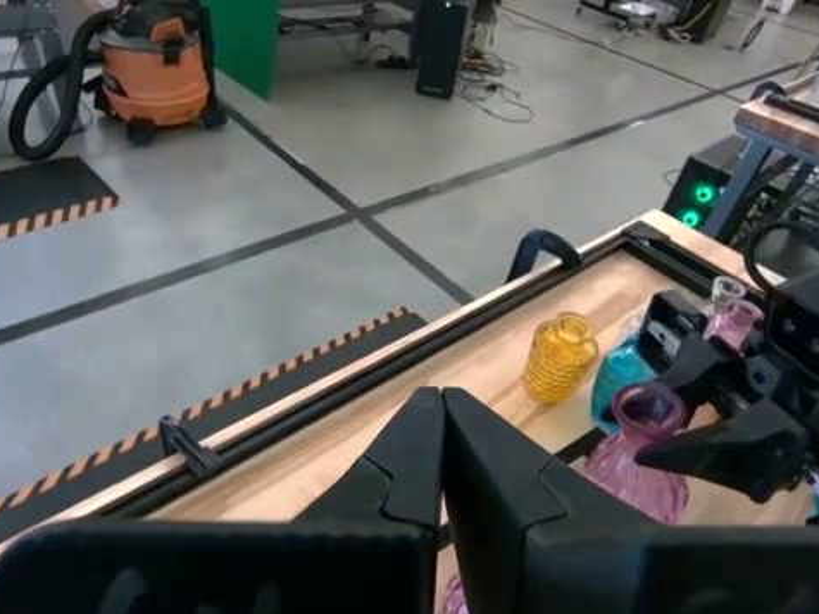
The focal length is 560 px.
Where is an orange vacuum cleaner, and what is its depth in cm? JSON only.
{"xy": [152, 88], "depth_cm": 266.8}
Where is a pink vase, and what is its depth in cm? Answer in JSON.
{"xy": [654, 490], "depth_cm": 31.4}
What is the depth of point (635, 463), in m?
0.307
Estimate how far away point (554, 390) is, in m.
0.635
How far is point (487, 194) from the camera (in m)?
2.843
